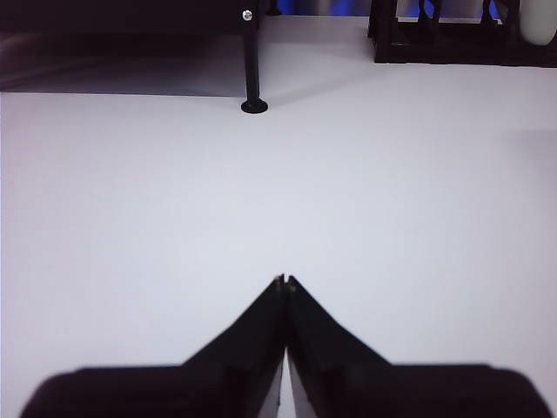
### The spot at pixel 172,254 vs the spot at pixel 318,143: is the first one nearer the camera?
Yes

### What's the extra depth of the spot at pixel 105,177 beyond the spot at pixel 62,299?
0.093 meters

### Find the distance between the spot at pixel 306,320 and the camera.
0.097 meters

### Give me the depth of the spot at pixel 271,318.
0.099 meters

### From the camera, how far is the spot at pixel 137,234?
0.285 meters

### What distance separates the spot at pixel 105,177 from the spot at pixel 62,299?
0.125 meters

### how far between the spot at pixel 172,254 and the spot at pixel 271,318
0.186 meters

